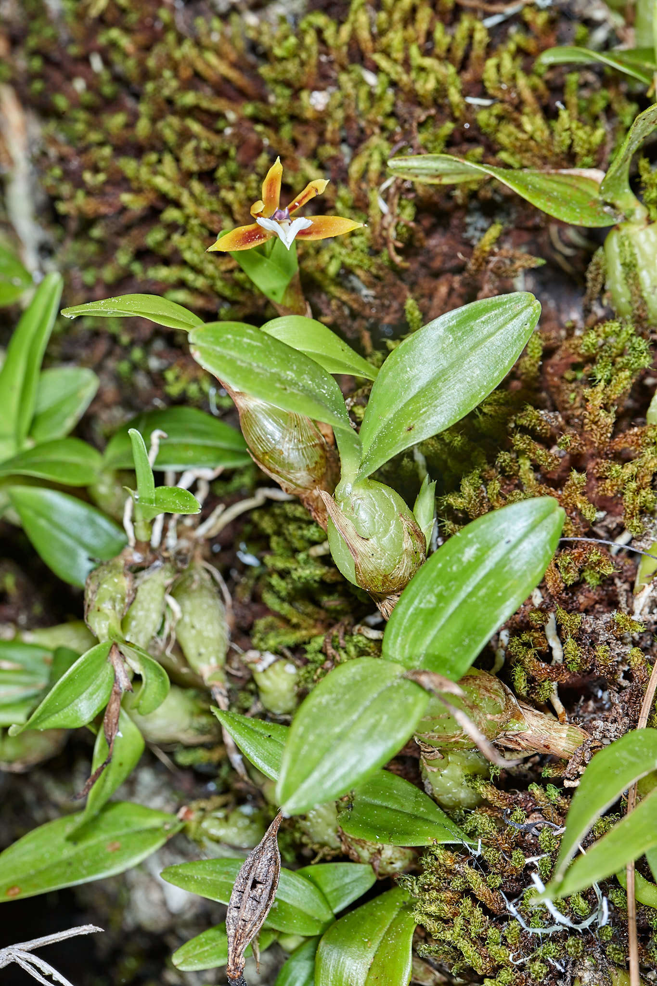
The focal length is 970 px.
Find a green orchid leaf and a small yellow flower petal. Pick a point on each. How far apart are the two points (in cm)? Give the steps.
Green orchid leaf: at (526, 183), depth ≈ 15.0 cm
Small yellow flower petal: at (327, 228), depth ≈ 14.1 cm
Offset across the image ≈ 3.2 cm
Depth offset = 15.0 − 14.1 = 0.9 cm
Distance = √(offset across the image² + depth offset²) = √(3.2² + 0.9²) = 3.3 cm
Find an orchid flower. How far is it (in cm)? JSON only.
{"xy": [284, 217], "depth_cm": 14.0}
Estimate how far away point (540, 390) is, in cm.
15.9
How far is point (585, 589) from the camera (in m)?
0.14
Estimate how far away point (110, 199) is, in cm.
20.5
